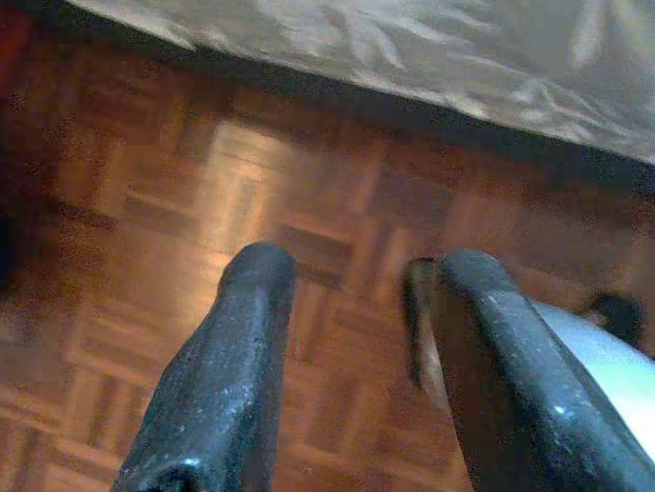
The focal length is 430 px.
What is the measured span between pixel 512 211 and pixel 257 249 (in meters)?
0.63

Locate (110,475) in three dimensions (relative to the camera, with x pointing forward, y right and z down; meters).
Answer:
(0.702, -0.366, 0.386)

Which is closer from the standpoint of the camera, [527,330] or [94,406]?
[527,330]

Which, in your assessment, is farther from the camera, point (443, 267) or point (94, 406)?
point (94, 406)

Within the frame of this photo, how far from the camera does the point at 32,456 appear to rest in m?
0.71

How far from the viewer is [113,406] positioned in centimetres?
69.4

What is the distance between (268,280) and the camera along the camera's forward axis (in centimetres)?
8.0

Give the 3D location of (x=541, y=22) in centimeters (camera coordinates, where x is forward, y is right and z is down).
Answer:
(29.8, 15.3, -16.0)

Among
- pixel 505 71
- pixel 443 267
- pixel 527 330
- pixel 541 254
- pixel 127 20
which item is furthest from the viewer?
pixel 541 254

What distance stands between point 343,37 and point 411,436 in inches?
23.10

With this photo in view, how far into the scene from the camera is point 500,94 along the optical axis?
0.40 m

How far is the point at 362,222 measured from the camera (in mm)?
657

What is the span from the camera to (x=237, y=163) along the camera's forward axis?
2.163ft

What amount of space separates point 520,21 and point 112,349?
2.332 feet

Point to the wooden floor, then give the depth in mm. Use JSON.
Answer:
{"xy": [150, 205], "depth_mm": 671}

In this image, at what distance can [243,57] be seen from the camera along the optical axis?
1.733ft

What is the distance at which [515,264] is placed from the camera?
650 millimetres

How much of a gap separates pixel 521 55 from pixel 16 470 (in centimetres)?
94.1
